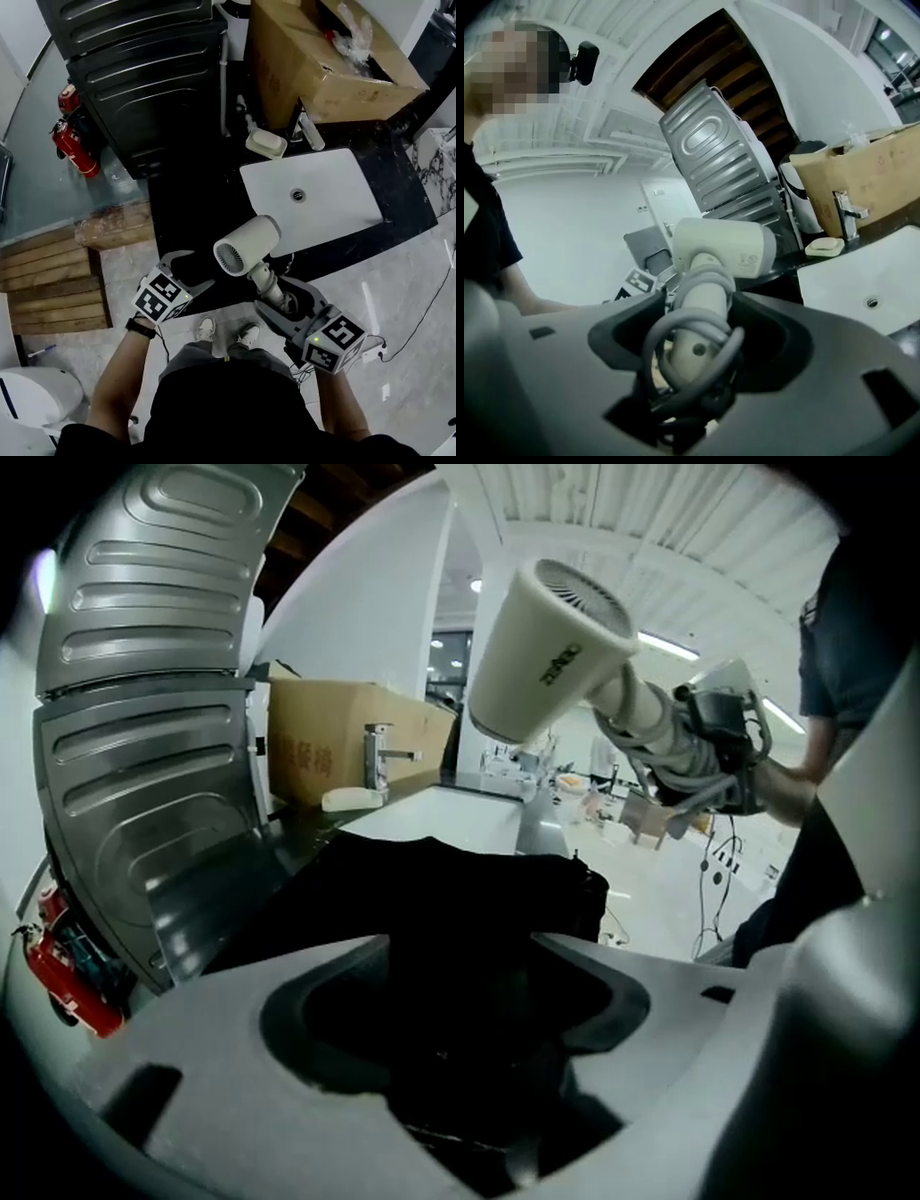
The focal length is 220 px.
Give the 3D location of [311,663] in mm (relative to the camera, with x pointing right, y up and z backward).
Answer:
(-995, 1116, -1055)

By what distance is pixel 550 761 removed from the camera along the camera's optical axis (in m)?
2.321

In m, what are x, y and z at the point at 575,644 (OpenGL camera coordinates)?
(0.047, 0.077, -0.067)

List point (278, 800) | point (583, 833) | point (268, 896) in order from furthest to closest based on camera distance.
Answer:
point (583, 833), point (278, 800), point (268, 896)

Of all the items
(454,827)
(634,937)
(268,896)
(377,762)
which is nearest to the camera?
(268,896)

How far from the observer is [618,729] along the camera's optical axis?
11.7cm

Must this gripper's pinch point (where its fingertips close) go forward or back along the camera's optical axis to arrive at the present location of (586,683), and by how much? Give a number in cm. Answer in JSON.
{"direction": "back", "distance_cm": 2.5}

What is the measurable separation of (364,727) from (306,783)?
28.8 centimetres

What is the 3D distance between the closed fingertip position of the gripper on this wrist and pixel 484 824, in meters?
0.354

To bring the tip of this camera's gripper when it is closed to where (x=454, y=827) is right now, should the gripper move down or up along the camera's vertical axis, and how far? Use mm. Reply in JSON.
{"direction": "up", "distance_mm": 61}

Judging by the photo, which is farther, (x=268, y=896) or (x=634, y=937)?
(x=634, y=937)

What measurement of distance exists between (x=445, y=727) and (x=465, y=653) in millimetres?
4253

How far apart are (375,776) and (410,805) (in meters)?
0.117

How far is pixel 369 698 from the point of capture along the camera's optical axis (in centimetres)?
49.2

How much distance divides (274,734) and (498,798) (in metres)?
0.816

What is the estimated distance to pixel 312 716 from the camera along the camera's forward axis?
520mm

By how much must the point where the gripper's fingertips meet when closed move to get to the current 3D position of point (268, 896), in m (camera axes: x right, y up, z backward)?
(-0.204, -0.013, -0.063)

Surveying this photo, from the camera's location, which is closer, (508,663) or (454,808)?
(508,663)

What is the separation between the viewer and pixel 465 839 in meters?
0.372

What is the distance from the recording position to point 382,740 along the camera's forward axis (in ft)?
1.594

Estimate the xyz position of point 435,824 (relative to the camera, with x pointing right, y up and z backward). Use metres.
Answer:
(-0.052, 0.013, -0.430)

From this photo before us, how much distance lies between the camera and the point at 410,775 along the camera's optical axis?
776 millimetres

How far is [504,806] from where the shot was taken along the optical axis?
591 millimetres

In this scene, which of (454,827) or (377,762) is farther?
(377,762)

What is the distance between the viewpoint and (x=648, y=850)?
250.8 cm

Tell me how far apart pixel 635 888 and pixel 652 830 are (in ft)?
4.978

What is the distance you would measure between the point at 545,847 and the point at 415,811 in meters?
0.291
